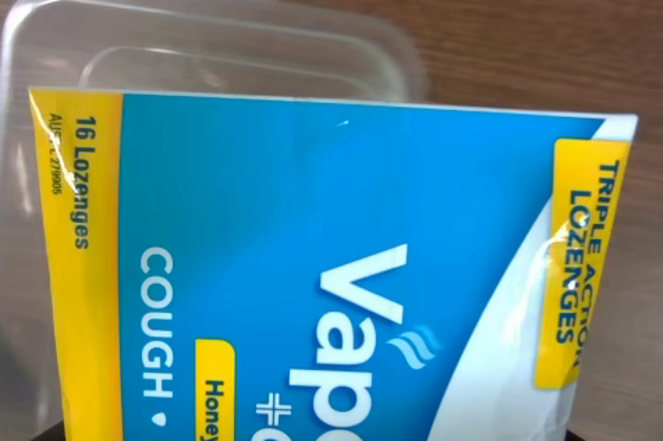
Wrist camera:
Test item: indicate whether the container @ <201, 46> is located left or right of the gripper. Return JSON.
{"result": "left"}
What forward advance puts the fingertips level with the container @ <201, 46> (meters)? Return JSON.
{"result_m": 0.182}
